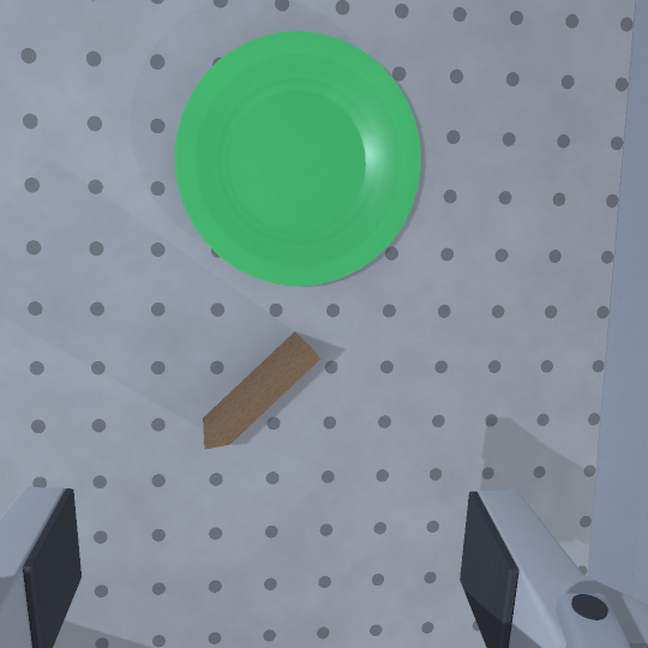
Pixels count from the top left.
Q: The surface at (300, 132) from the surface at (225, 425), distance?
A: 235 mm
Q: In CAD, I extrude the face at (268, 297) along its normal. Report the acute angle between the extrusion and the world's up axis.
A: 0 degrees
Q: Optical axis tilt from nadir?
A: 13 degrees
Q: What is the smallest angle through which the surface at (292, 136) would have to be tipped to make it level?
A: 0 degrees
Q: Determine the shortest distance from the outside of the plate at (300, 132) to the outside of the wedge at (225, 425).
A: 38 mm
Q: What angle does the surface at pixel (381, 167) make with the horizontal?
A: 21 degrees
